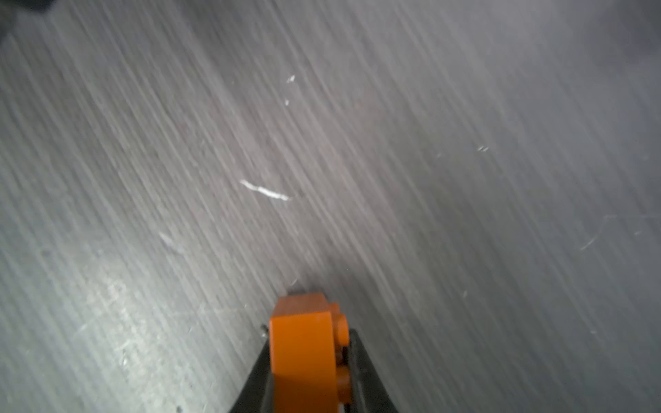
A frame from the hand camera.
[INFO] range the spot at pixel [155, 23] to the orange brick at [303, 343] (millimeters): 151
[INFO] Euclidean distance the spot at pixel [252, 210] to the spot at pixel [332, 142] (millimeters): 50
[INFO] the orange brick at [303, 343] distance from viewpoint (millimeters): 69
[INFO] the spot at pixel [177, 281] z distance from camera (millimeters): 99
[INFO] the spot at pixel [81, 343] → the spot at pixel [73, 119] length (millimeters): 89
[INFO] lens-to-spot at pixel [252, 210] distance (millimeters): 108
